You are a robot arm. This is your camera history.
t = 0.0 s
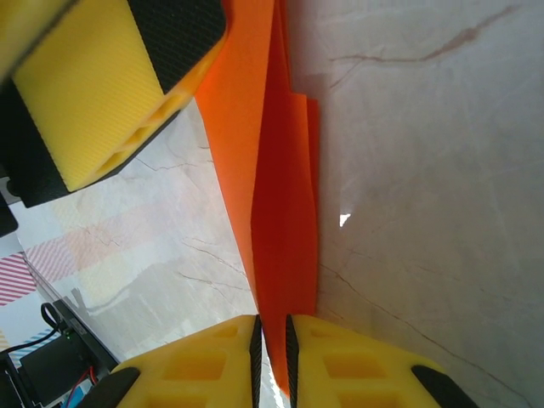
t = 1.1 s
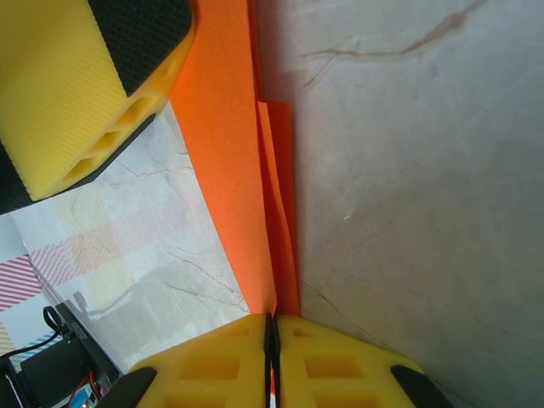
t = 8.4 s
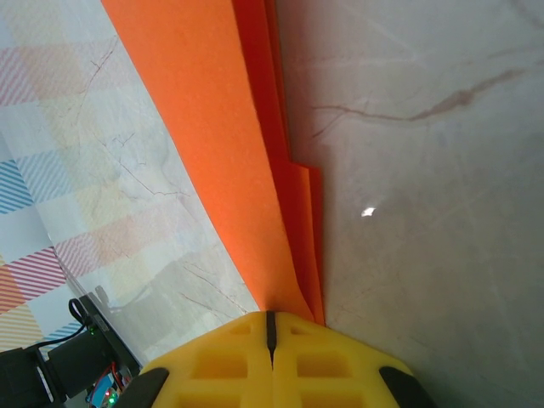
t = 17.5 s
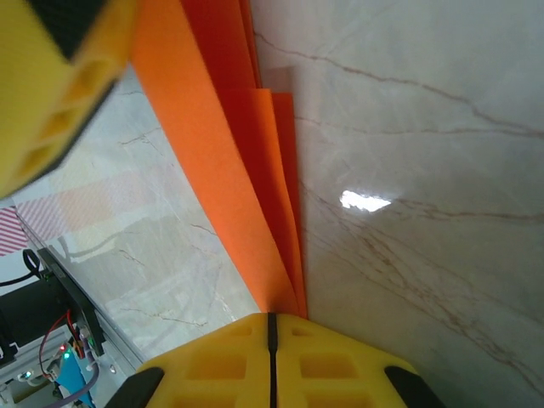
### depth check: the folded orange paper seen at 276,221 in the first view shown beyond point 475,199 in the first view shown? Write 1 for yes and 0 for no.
1

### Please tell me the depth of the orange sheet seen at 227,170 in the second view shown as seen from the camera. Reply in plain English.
That's 8.1 cm.

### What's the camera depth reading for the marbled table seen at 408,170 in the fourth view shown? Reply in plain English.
It's roughly 5.3 cm from the lens.

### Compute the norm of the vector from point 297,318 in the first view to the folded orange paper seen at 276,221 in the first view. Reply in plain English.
About 2.5 cm apart.

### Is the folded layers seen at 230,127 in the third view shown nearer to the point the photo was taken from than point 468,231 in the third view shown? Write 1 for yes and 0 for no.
0

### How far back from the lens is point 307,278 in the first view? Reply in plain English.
The camera is 8.9 cm from point 307,278 in the first view.

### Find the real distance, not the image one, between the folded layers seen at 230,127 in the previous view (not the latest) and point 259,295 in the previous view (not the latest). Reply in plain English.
Approximately 4.6 cm.

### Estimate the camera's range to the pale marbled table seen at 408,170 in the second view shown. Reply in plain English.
Roughly 5.2 cm.

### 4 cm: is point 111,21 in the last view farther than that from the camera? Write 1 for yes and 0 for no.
1

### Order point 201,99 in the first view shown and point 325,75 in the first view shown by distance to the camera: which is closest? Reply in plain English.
Point 325,75 in the first view shown, it seems.

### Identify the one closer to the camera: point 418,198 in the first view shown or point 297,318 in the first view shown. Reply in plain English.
Looks like point 418,198 in the first view shown.

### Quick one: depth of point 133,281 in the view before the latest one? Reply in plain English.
Close to 21.8 cm.

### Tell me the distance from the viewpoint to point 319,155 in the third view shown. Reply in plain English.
I'd estimate 6.1 cm.

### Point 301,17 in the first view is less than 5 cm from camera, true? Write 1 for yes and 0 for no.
0

